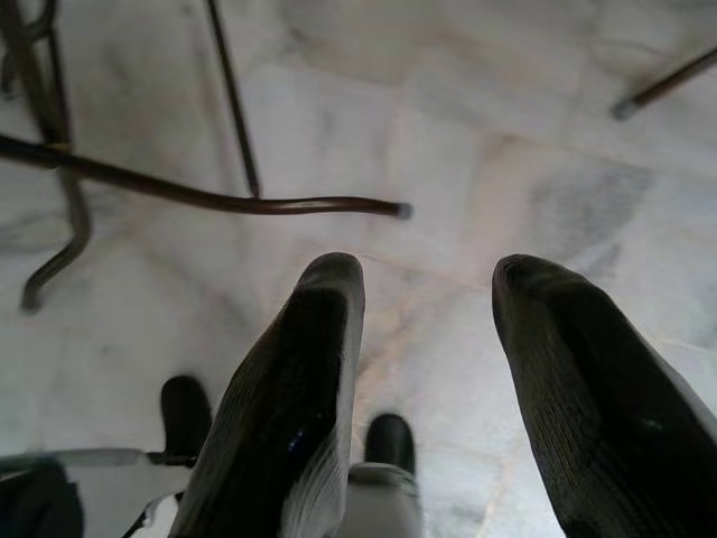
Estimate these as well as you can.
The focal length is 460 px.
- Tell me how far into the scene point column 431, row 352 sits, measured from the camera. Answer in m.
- Roughly 0.661m.
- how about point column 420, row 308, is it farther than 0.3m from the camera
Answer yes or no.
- Yes
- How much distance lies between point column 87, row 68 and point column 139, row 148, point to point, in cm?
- 20.3cm or so.
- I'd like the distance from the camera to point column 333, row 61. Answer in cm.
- Close to 82.5cm.
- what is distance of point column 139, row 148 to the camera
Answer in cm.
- About 82.7cm from the camera.
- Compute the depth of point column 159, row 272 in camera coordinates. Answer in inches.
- Roughly 29.6in from the viewpoint.
